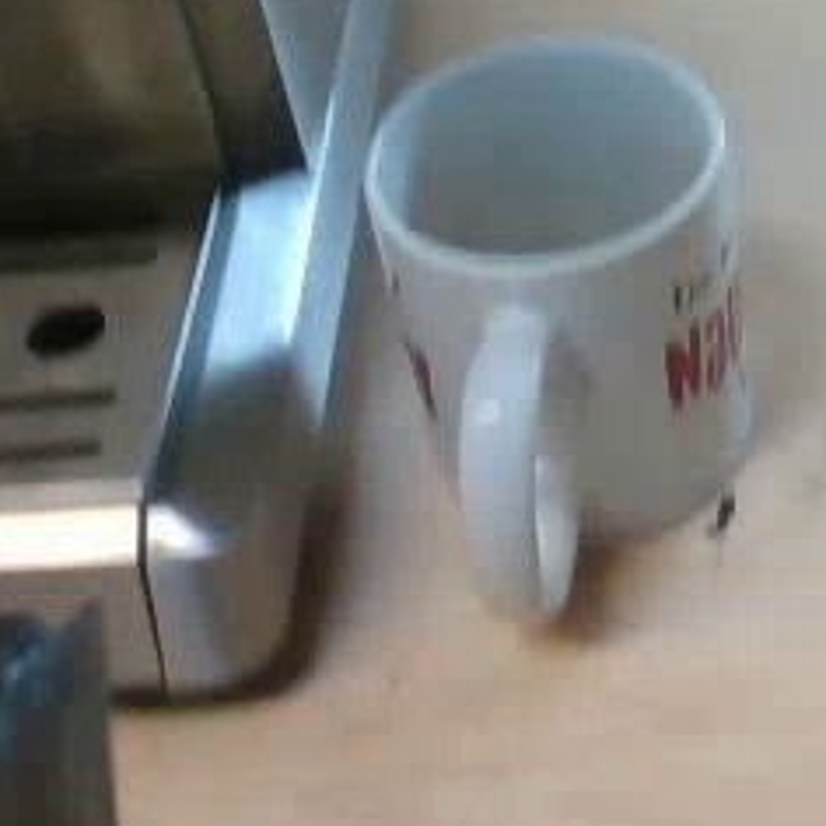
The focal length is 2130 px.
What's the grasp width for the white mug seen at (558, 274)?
7.9 cm
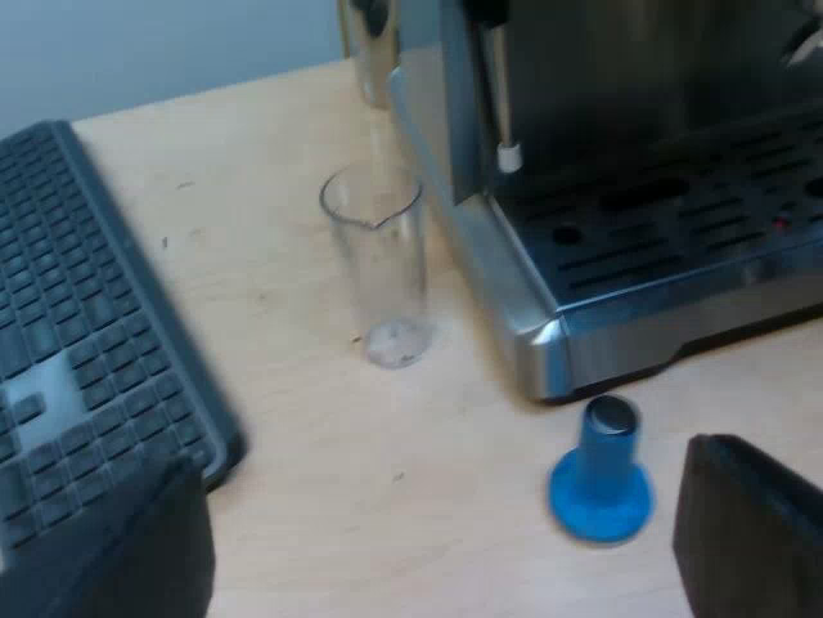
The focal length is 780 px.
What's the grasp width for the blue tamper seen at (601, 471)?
4.6 cm
